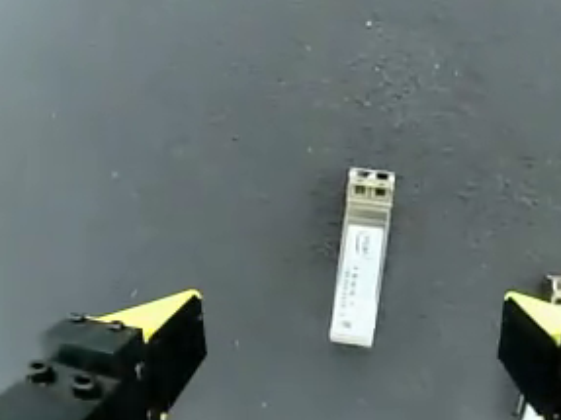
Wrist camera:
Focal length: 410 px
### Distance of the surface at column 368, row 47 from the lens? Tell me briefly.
Looks like 5.0in.

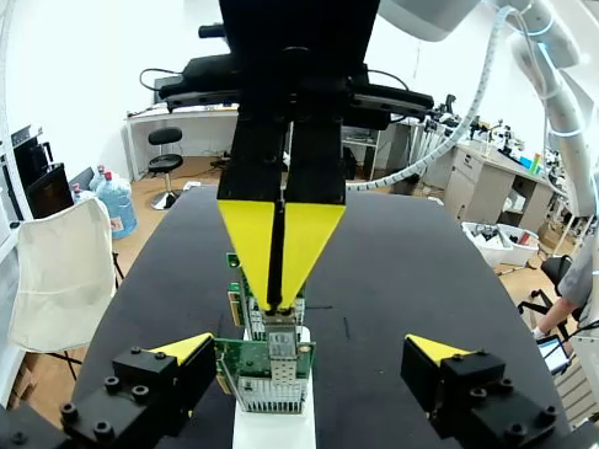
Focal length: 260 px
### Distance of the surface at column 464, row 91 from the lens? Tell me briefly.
Looks like 91.5in.

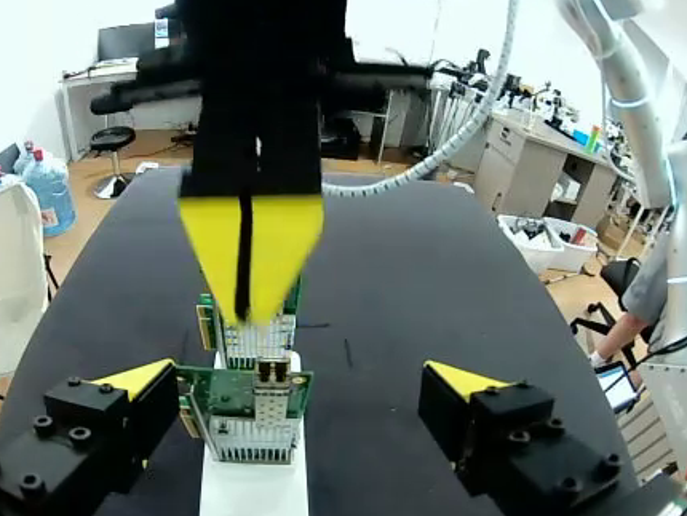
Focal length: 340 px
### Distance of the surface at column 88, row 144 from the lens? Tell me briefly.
Looks like 84.7in.

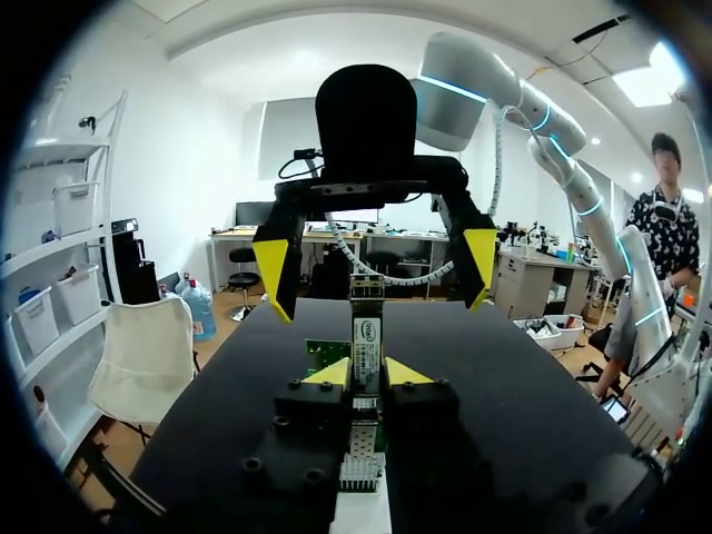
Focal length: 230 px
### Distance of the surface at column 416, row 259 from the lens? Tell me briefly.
Looks like 107.8in.

